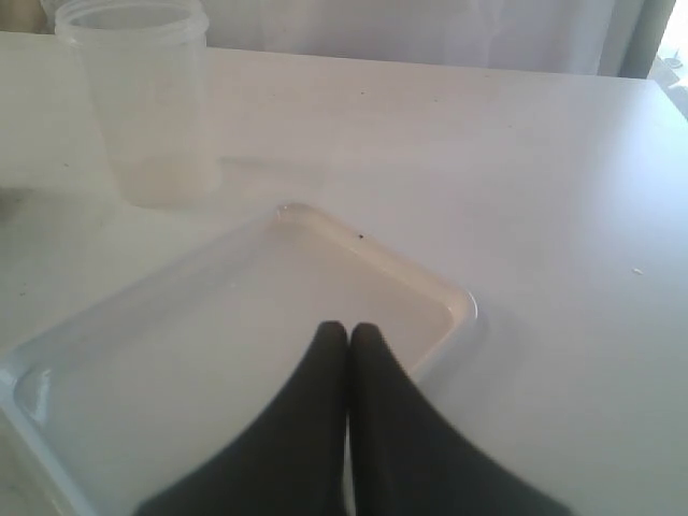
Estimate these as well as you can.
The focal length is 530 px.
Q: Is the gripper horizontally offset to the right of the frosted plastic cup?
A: Yes
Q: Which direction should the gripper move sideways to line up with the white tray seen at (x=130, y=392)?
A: left
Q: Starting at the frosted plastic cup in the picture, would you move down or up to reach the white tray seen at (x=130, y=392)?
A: down
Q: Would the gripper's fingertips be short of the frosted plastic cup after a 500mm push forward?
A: No
